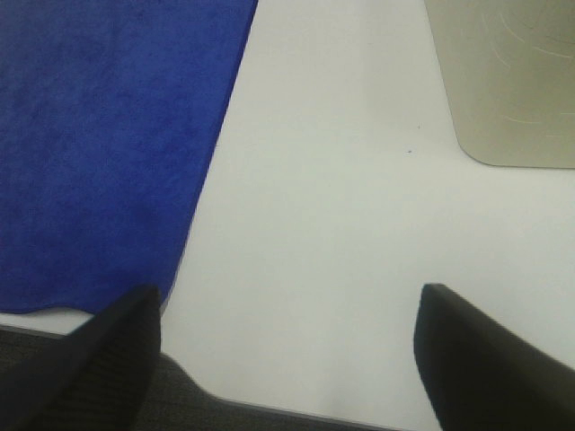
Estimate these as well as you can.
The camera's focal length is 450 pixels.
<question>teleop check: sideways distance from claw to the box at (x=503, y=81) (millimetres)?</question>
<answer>166 mm right</answer>
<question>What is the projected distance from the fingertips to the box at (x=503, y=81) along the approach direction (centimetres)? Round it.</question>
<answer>Approximately 24 cm</answer>
